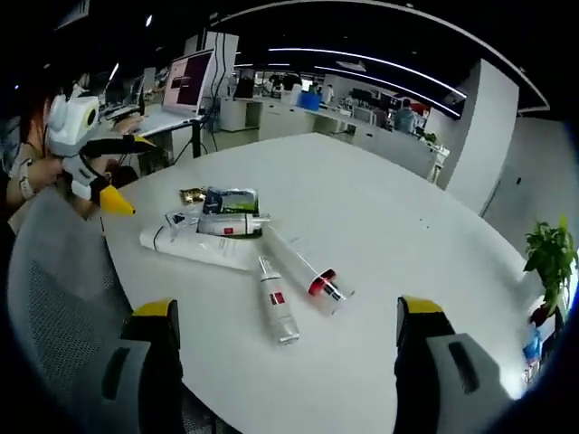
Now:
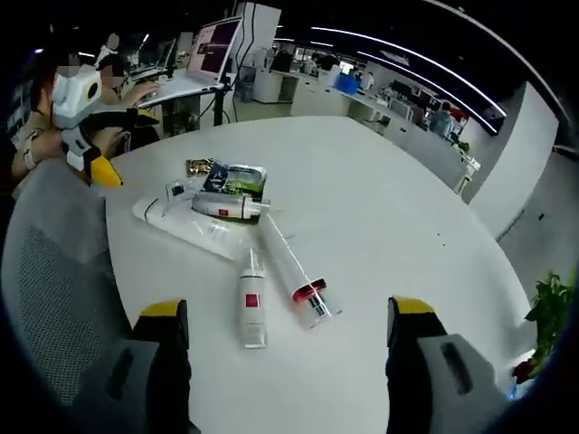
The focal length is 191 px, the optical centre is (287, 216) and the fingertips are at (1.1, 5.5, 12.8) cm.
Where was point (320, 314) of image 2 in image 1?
[337, 299]
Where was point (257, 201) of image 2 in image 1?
[256, 216]
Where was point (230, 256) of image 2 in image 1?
[244, 267]
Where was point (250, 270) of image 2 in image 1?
[266, 274]
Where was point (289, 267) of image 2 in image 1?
[298, 266]
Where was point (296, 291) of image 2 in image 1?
[311, 284]
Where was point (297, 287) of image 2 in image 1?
[311, 280]
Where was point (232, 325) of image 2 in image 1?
[260, 327]
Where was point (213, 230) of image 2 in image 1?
[222, 247]
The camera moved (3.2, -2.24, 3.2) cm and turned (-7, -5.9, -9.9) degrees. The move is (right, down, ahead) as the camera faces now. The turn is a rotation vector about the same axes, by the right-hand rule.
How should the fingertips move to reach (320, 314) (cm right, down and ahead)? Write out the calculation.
Same point in image 1: (337, 299)
Lens distortion: small
With the camera's turn undone = (337, 299) rotated by (7, 5.9, 9.9) degrees = (343, 283)
Shift in y = 283 − 314 = -31 px
Pixels from centre = 283 − 216 = 67 px
Depth = (focal length × move down − pixels from centre × move ahead) / shift = (191 × (-2.24) − 67 × 3.2) / (-31) = (-427.84 − 214.4) / (-31) = -642.24 / (-31) = 20.7 cm
Right of the camera ≈ 4.0 cm
Down from the camera ≈ 11.9 cm
Offset = (right, down, depth) − fingertips = (4.0, 11.9, 20.7) − (1.1, 5.5, 12.8) = (2.9, 6.4, 7.9) cm
Between the fingers? no
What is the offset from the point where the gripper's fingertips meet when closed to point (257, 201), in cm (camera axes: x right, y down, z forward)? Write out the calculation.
Same point in image 1: (256, 216)
Lens distortion: small
With the camera's turn undone = (256, 216) rotated by (7, 5.9, 9.9) degrees = (278, 189)
Shift in x = 278 − 257 = 21 px
Pixels from centre = 278 − 287 = -9 px
Depth = (focal length × move right − pixels from centre × move ahead) / shift = (191 × 3.2 − (-9) × 3.2) / 21 = (611.2 − (-28.8)) / 21 = 640 / 21 = 30.5 cm
Right of the camera ≈ -4.9 cm
Down from the camera ≈ -2.5 cm
Offset = (right, down, depth) − fingertips = (-4.9, -2.5, 30.5) − (1.1, 5.5, 12.8) = (-6.0, -8.0, 17.7) cm
Between the fingers? no
